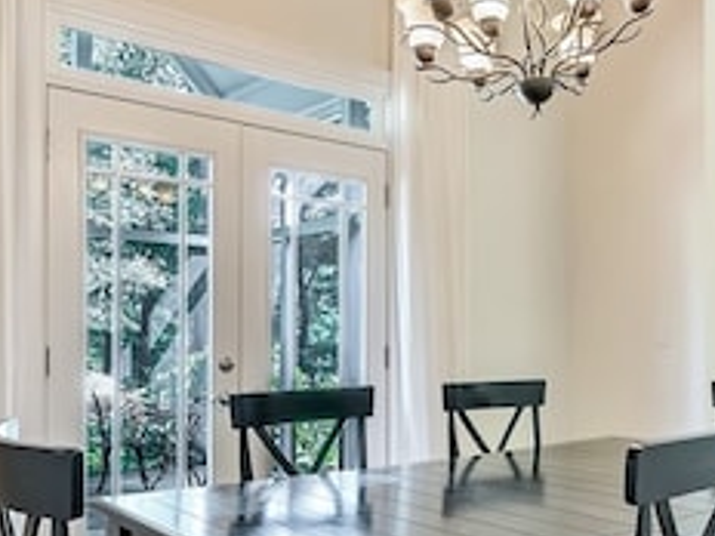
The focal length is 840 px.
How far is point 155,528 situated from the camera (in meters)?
1.74

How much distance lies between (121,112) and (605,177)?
8.37 ft

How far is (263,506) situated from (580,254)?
3.21m

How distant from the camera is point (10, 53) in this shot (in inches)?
122

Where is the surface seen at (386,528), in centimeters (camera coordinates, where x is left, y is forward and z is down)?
(-7, 172, 55)

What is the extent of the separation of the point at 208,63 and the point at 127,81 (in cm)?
36

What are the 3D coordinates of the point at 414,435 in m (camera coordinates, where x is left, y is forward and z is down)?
(-0.29, 3.92, 0.81)

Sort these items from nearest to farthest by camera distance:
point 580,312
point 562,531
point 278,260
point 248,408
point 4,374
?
point 562,531
point 248,408
point 4,374
point 278,260
point 580,312

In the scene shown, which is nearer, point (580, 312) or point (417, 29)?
point (417, 29)

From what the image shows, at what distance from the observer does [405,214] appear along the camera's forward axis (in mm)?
4043

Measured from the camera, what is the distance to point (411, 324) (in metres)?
4.00

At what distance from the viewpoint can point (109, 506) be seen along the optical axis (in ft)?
6.25

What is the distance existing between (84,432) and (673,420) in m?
2.76

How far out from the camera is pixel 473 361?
14.2 ft

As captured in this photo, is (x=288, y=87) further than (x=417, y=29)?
Yes

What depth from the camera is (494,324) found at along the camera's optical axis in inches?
175

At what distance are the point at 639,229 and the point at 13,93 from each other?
118 inches

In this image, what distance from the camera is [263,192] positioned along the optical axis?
12.2 feet

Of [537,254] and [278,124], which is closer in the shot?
[278,124]

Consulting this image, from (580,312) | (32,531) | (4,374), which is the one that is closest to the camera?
(32,531)

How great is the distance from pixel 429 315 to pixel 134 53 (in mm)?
1697

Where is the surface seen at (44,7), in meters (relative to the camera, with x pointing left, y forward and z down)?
(1.10, 3.30, -0.93)

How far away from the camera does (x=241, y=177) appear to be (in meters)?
3.68
